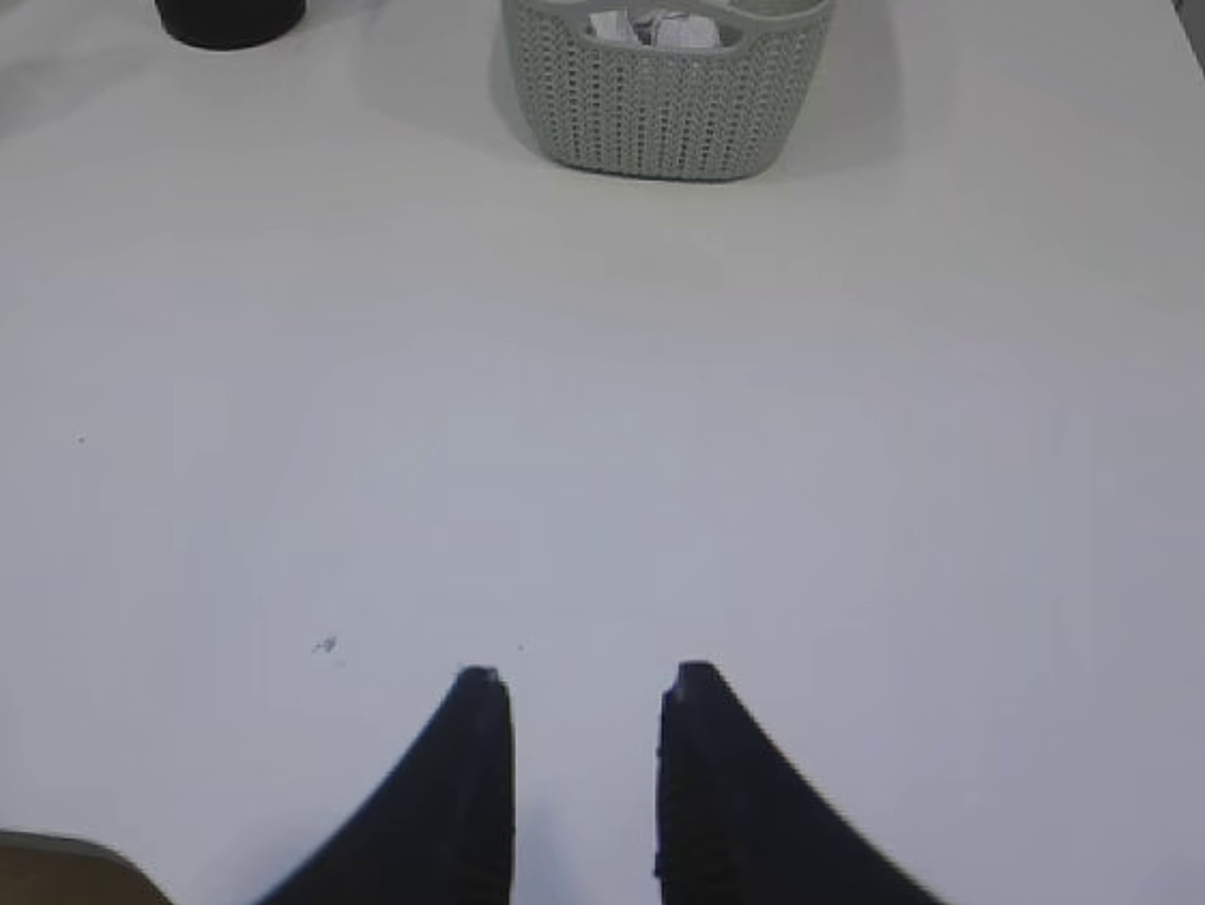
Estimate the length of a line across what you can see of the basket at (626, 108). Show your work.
True size ≈ 13.1 cm
Opposite edges: (518, 90), (806, 90)
Size in the image = 806 − 518 = 288 px
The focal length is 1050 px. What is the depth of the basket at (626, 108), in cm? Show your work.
Depth = focal length × true size / size in the image = 1050 × 13.1 / 288 = 47.8 cm
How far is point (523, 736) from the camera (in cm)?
34.1
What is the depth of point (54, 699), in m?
0.348
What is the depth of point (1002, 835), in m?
0.325
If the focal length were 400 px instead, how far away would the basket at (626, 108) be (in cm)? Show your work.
Depth = focal length × true size / size in the image = 400 × 13.1 / 288 = 18.2 cm
